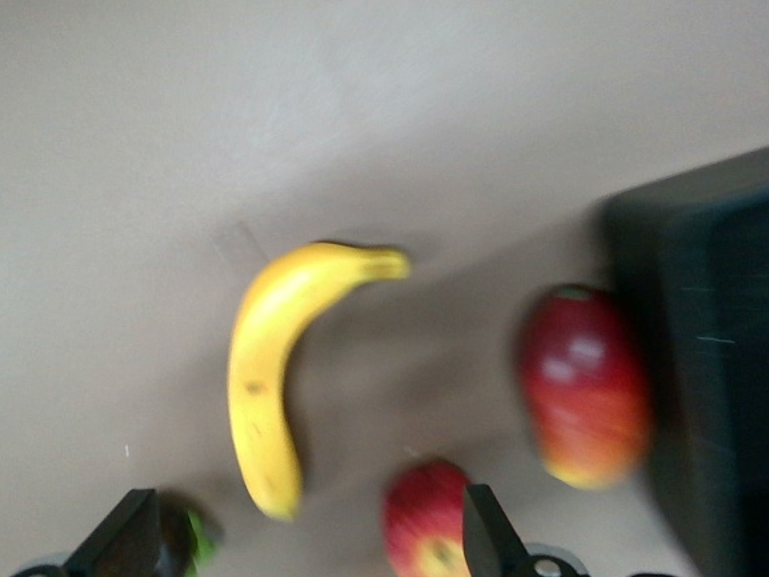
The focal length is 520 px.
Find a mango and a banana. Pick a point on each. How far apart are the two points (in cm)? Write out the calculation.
Mango: at (583, 383), depth ≈ 26.9 cm
Banana: at (264, 377), depth ≈ 29.3 cm
Gap in the image plane ≈ 17.0 cm
Depth gap = 29.3 − 26.9 = 2.4 cm
Distance = √(gap in the image plane² + depth gap²) = √(17.0² + 2.4²) = 17.2 cm
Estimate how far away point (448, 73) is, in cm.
27.5
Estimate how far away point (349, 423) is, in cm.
34.1
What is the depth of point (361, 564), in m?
0.376
